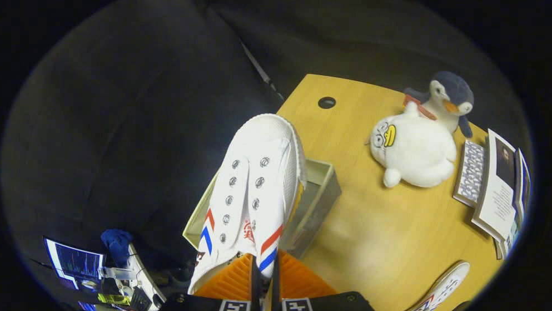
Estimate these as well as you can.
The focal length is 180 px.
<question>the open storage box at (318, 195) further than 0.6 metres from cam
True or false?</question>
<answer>False.</answer>
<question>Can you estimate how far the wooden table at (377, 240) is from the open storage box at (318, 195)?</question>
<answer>Roughly 0.191 metres in a straight line.</answer>
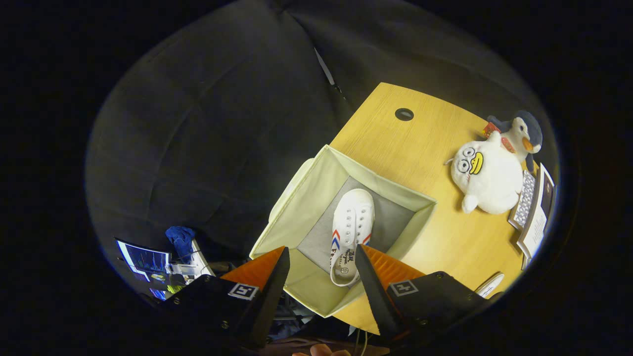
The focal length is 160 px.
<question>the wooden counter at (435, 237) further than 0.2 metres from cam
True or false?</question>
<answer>True.</answer>
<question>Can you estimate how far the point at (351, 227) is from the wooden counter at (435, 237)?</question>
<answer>Roughly 0.198 metres in a straight line.</answer>
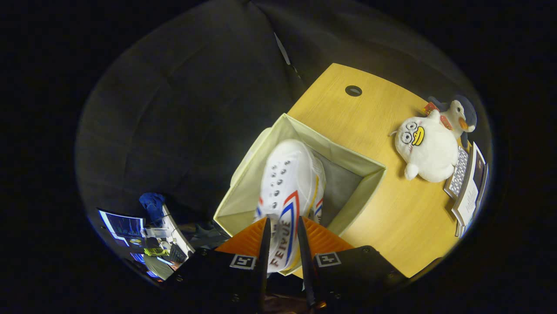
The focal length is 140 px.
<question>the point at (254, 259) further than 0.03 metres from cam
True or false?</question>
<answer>True.</answer>
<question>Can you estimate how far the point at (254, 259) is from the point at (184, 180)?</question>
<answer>Roughly 0.815 metres in a straight line.</answer>
